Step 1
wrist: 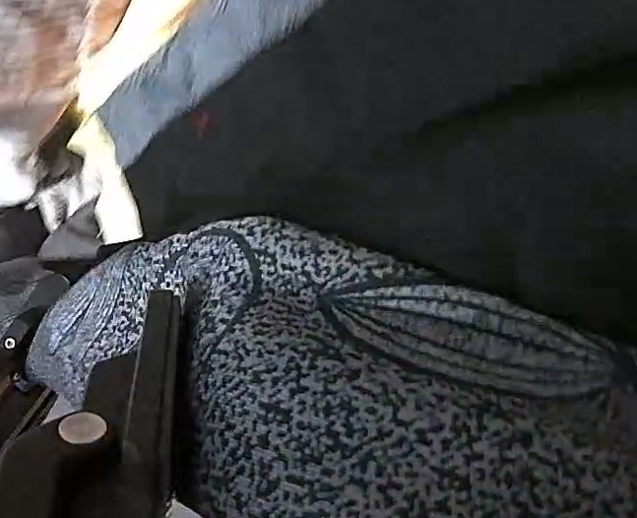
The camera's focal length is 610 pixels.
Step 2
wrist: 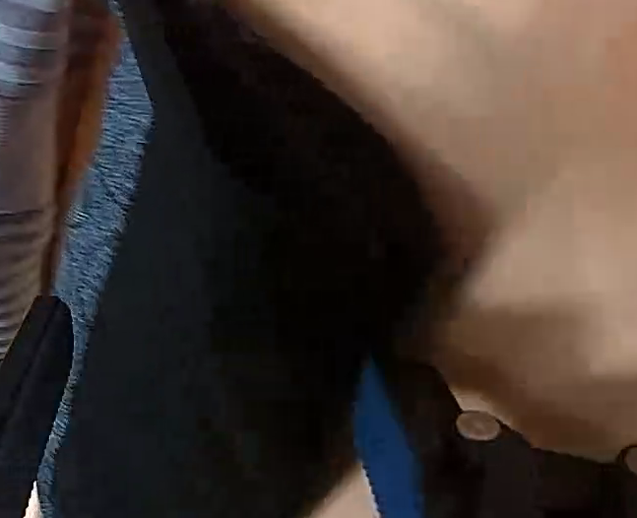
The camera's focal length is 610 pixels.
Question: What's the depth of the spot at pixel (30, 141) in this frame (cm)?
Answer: about 19.5 cm

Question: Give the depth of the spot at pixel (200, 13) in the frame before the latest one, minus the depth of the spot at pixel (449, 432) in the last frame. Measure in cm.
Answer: 17.5 cm

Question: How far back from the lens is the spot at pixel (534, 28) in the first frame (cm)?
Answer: about 15.1 cm

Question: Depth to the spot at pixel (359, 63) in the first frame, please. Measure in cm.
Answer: about 20.9 cm

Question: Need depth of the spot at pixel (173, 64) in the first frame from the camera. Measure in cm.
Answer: about 28.9 cm

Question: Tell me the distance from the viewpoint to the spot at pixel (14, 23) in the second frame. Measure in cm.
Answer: about 16.7 cm

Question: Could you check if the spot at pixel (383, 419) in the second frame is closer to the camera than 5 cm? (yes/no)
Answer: no

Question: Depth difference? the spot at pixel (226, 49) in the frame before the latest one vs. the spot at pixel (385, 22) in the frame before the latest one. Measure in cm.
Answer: about 6.4 cm

